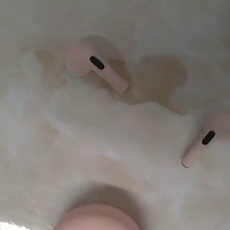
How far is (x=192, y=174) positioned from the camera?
17.0 cm

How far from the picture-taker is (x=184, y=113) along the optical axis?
0.169 m

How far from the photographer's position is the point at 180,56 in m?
0.167

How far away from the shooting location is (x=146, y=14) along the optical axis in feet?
0.550

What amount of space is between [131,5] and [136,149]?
71 mm

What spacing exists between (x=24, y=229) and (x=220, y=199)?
0.348ft

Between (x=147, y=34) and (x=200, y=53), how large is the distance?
2.8 centimetres

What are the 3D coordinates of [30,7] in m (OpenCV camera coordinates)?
(-0.042, -0.053, 0.172)

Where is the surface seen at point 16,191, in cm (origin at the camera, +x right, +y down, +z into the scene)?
(-5.2, 4.1, 17.8)

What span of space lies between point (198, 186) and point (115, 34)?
8.8cm

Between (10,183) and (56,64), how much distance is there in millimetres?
67

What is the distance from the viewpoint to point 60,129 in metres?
0.174

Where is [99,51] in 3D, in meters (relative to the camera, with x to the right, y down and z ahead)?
(-0.008, -0.031, 0.170)

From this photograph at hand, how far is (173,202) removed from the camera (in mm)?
172

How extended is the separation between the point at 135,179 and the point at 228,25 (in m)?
0.089

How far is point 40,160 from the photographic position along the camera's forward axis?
0.176 m

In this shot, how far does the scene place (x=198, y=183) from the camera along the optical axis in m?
0.170

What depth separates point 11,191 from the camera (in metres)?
0.178
